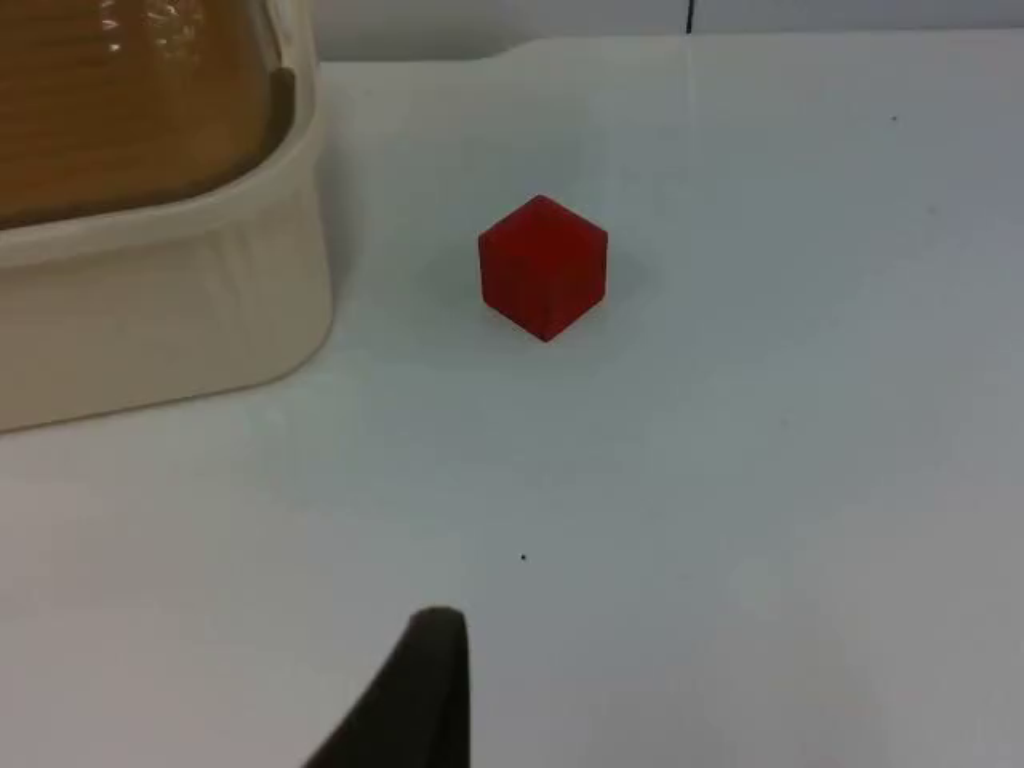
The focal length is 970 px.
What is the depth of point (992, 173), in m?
0.61
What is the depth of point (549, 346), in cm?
52.8
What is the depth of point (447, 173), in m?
0.63
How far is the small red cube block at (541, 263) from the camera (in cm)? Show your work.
Physical size ≈ 7.3 cm
Opposite edges: (489, 229), (598, 302)
Size in pixels = √((598 − 489)² + (302 − 229)²) = 131 px
Depth = focal length × physical size ÷ size in pixels = 970 × 7.3 ÷ 131 = 54.1 cm
